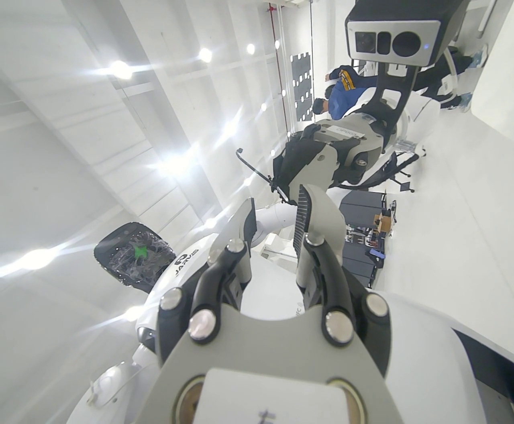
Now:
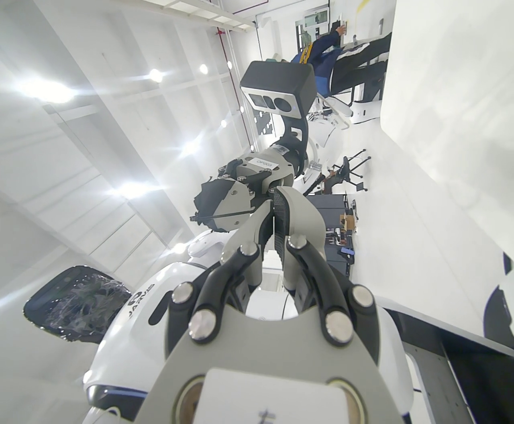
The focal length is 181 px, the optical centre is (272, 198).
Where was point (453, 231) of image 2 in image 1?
out of view
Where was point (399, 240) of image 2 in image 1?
[446, 252]
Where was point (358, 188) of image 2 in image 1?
[402, 188]
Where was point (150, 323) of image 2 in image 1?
hidden
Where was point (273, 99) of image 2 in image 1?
[394, 36]
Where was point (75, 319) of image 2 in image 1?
[131, 267]
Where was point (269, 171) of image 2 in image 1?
[358, 139]
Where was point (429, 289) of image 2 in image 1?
[476, 312]
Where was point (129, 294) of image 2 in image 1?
[174, 255]
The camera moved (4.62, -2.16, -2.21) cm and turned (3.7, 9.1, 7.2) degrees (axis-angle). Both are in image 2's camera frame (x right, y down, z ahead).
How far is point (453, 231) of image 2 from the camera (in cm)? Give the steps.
Match in image 1: out of view, so can't triangulate
Depth by eye ≈ 119.5 cm
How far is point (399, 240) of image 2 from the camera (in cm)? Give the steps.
Match in image 1: (446, 252)
Lens distortion: small
With the camera's turn undone = (446, 252) rotated by (-3.7, -9.1, -7.2) degrees = (405, 239)
Disparity in x = 405 − 399 = 6 px, too small to triangulate
Depth by eye ≈ 199.1 cm
